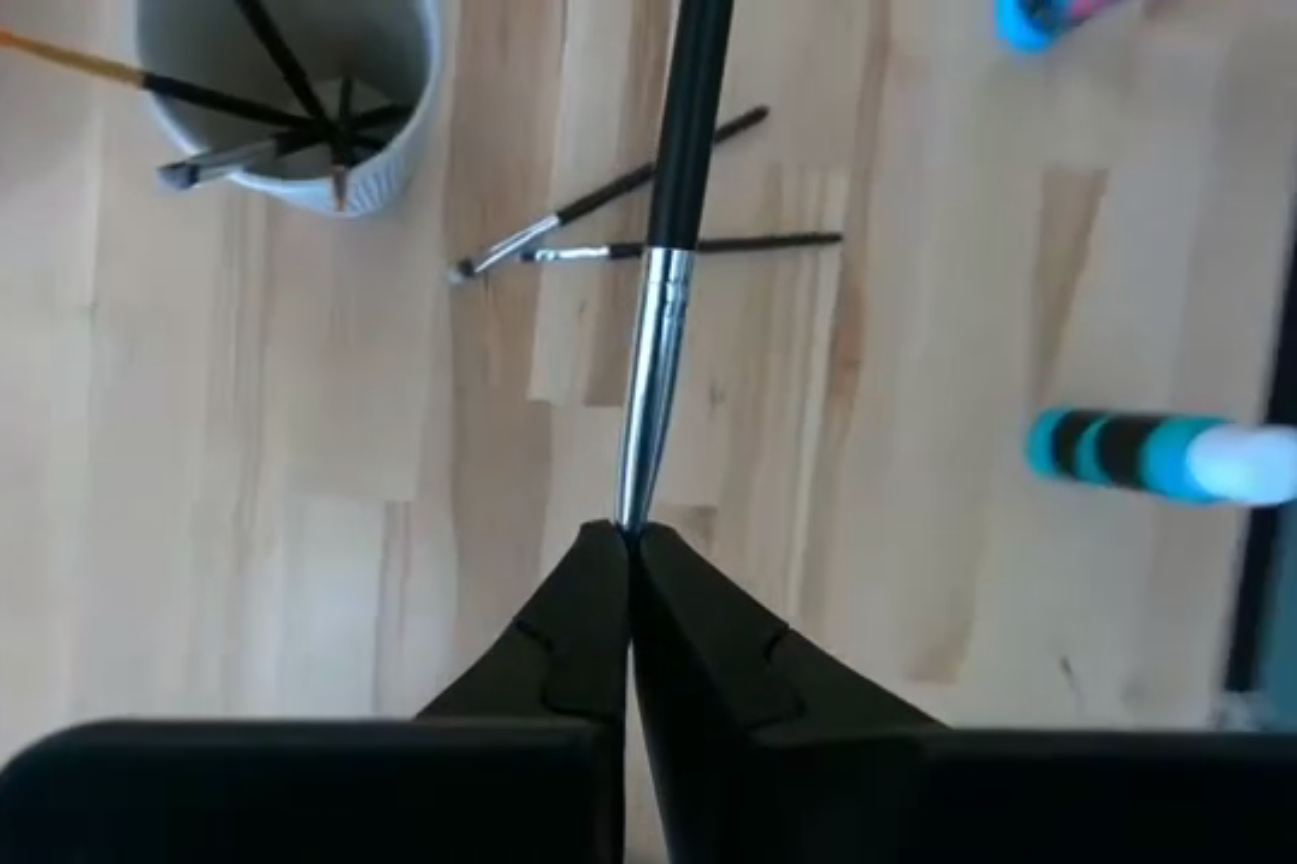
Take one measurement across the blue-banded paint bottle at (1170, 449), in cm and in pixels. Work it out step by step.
Real size ≈ 3.2 cm
Endpoints: (1168, 496), (1173, 414)
Size in the image = √((1173 - 1168)² + (496 - 414)²) = 82 px
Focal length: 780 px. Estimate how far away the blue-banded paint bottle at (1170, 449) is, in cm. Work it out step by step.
Depth = focal length · real size / size in the image = 780 · 3.2 / 82 = 30.4 cm
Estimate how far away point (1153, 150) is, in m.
0.360
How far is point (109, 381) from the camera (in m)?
0.311
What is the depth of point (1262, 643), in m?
0.384
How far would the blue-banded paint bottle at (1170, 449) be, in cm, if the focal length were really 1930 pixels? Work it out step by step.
Depth = focal length · real size / size in the image = 1930 · 3.2 / 82 = 75.3 cm
